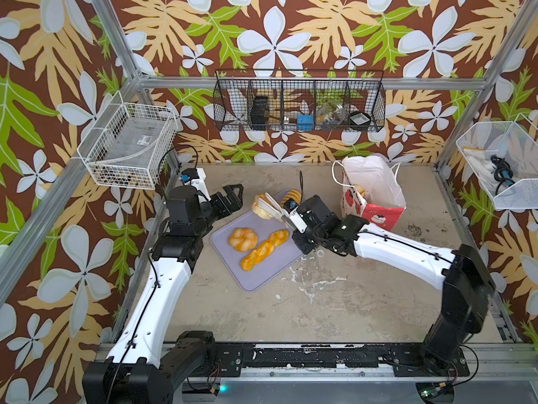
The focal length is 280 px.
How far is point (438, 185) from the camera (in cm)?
120.2
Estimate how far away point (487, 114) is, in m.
0.99
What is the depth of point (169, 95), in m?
1.02
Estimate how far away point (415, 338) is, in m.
0.80
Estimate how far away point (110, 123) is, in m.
0.78
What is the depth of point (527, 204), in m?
0.80
